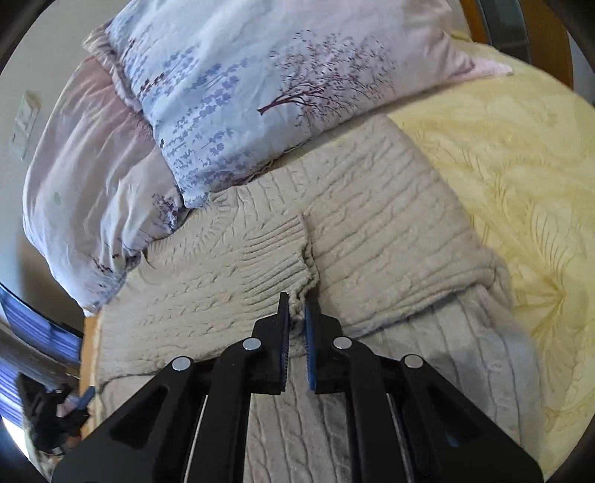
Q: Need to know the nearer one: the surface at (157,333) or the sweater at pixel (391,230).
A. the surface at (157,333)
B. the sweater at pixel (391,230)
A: B
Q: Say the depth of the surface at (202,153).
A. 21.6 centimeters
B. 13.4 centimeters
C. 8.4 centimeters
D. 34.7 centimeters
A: A
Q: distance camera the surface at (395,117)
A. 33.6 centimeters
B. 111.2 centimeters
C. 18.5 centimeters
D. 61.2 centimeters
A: C
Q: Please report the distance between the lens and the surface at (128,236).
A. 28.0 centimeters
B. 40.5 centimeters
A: A
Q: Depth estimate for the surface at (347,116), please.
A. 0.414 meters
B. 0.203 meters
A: B
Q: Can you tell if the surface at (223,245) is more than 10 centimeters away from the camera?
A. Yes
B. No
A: A
